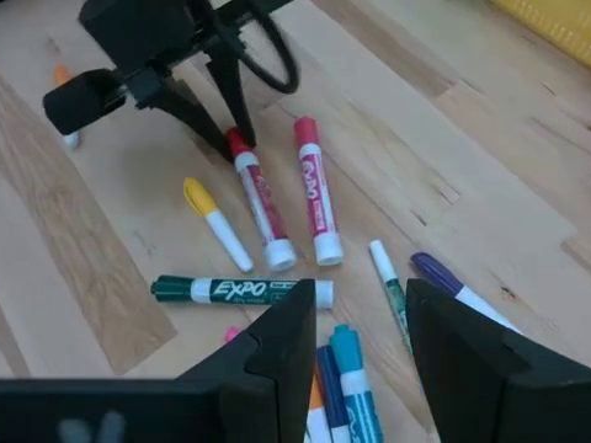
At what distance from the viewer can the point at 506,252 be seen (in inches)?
10.66

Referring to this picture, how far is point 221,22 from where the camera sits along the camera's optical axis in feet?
0.896

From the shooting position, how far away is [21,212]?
0.323 metres

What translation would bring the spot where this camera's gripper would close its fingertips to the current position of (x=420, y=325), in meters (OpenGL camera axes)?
(0.011, -0.005, 0.019)

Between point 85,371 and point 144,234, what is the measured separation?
0.099m

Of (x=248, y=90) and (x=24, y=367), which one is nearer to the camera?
(x=24, y=367)

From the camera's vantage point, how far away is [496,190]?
0.953 ft

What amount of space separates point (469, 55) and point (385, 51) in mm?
74

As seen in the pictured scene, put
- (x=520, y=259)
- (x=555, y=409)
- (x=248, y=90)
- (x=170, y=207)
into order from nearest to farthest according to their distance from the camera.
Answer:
(x=555, y=409)
(x=520, y=259)
(x=170, y=207)
(x=248, y=90)

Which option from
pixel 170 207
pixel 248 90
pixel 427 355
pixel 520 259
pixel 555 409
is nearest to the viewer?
pixel 555 409

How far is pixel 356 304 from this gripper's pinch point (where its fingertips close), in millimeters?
165

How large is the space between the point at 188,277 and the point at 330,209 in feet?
0.363

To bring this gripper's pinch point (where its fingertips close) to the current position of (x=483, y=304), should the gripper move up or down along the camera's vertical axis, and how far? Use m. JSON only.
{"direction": "down", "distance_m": 0.035}

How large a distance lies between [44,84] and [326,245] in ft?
1.001

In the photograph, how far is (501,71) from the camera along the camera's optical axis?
0.334m

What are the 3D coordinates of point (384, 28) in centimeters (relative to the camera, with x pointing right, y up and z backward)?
(8.3, 17.9, -36.6)

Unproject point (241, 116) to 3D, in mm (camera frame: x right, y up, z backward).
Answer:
(-40, 79, -306)

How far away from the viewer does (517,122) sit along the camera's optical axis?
0.312 meters

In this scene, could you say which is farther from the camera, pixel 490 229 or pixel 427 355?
pixel 490 229

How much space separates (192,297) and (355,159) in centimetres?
15.8

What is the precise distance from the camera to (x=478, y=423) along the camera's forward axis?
0.064m

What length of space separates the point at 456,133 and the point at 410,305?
0.257m

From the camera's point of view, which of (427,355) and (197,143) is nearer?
(427,355)

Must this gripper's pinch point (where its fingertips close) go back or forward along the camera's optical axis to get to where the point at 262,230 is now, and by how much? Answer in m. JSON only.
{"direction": "forward", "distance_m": 0.172}

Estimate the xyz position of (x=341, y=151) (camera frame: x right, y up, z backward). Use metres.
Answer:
(0.037, 0.055, -0.317)

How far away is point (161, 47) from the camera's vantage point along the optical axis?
225 mm

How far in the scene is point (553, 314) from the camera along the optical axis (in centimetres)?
25.1
